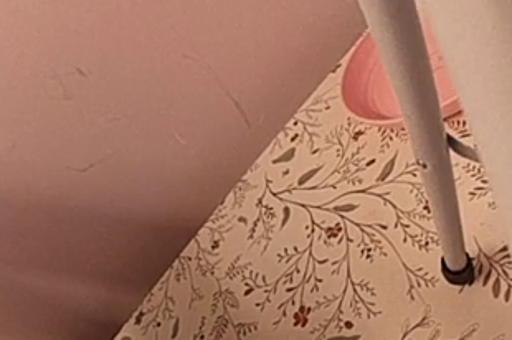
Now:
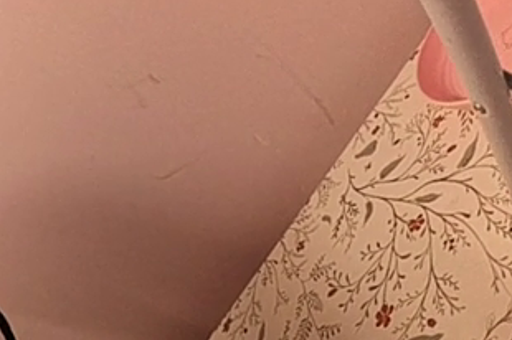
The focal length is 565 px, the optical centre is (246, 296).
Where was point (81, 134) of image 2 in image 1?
[5, 122]
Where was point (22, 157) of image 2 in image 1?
out of view
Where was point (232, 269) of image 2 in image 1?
[142, 263]
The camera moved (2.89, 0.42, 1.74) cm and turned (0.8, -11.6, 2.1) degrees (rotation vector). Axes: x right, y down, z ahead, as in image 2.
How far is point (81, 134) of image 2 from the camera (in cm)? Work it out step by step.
Match in image 1: (5, 122)
Lens distortion: too large to triangulate
Depth by eye: about 58.2 cm
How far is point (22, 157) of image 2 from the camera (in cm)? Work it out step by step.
Match in image 1: out of view, so can't triangulate
Depth by eye: about 57.8 cm
